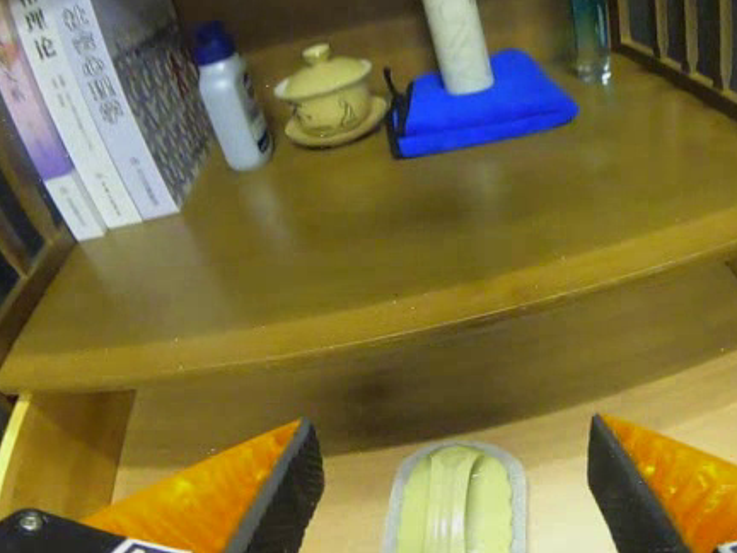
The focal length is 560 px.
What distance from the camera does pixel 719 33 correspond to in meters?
0.30

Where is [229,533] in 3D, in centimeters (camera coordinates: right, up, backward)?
(-2.9, -6.0, -10.0)

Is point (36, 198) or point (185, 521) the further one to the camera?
point (36, 198)

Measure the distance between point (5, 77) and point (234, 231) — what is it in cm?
22.2

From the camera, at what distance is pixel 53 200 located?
399mm

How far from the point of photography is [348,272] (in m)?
0.32

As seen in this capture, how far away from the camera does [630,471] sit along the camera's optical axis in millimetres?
110

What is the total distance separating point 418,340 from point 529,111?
8.97 inches

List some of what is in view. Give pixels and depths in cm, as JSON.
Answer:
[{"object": "small white bottle", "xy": [232, 98], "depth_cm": 40.0}, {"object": "white pump bottle", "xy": [451, 4], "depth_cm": 39.1}, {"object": "countertop", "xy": [430, 241], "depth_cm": 31.9}, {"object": "teal bottle", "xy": [586, 7], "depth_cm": 38.7}, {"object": "blue folded cloth", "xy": [485, 104], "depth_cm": 40.7}, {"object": "saucer", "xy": [343, 137], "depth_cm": 42.9}]

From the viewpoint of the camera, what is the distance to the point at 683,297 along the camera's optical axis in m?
0.35

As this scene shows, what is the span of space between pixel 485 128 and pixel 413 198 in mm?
89

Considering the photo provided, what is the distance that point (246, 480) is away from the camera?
0.12 metres

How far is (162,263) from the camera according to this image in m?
0.37

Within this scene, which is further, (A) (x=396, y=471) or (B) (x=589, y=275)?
(A) (x=396, y=471)

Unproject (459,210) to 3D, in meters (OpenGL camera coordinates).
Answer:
(0.055, 0.045, -0.335)

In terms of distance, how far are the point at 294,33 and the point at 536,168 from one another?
29.1cm

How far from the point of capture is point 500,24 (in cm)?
48.7

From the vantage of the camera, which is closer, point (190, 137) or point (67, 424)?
point (67, 424)
